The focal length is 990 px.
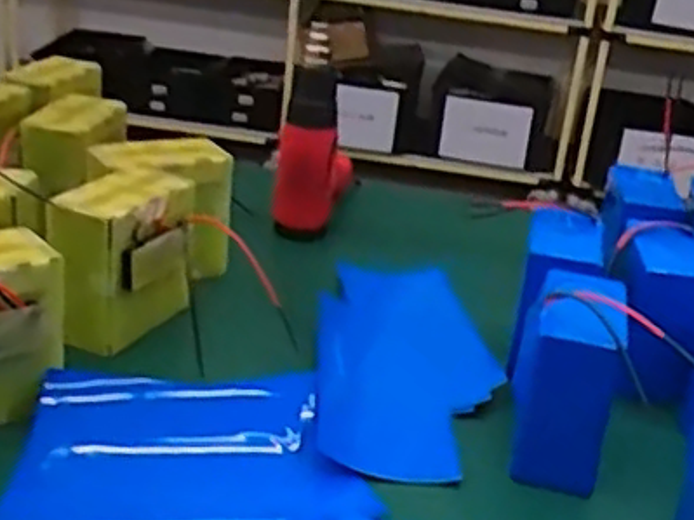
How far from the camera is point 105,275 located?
3.071 feet

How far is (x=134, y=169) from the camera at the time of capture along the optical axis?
1124mm

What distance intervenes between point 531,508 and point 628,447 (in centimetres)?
9.7

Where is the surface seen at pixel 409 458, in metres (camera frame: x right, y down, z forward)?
(0.060, 0.191, 0.953)

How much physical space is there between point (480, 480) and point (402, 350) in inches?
10.11

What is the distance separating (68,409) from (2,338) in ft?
0.28

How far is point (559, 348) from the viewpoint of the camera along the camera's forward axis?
804 mm

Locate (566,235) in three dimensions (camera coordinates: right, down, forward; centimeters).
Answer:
(22.1, -2.5, 98.9)

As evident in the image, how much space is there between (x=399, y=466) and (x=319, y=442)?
0.12m

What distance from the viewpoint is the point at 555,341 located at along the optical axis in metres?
0.80

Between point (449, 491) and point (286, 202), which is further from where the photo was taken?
point (286, 202)

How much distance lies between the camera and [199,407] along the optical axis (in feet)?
2.63

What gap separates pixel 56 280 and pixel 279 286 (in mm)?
417

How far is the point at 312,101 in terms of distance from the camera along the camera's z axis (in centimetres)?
119.7

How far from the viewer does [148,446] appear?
0.77m

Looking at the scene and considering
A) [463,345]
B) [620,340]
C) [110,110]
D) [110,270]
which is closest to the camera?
[620,340]

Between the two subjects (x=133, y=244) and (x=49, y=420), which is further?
(x=133, y=244)

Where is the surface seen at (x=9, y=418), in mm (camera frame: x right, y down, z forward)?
(-275, 129, 827)

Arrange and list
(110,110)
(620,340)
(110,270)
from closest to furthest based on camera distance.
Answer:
1. (620,340)
2. (110,270)
3. (110,110)

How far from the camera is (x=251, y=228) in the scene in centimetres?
132.8

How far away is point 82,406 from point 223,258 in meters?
0.32

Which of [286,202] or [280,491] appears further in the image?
[286,202]

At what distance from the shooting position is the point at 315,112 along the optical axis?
1207mm
